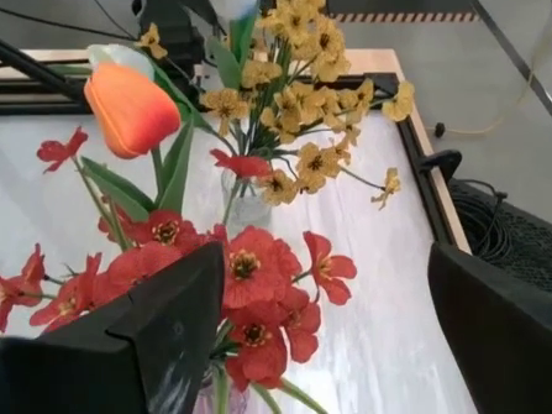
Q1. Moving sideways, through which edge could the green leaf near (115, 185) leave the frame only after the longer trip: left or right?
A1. right

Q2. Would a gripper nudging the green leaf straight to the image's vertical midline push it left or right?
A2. right

